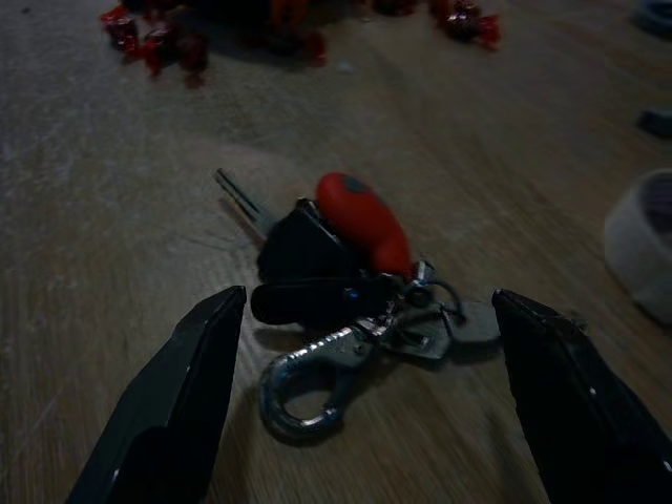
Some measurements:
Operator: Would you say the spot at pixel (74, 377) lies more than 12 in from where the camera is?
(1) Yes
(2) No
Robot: (2) No
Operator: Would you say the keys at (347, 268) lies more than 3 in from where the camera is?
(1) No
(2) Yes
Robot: (2) Yes
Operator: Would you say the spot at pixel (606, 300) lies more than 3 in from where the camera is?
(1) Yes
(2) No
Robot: (1) Yes
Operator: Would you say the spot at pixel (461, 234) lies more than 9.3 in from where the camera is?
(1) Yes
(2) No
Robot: (2) No
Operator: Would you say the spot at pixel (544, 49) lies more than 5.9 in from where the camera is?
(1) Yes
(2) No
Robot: (1) Yes
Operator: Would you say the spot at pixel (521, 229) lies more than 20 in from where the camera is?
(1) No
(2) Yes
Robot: (1) No
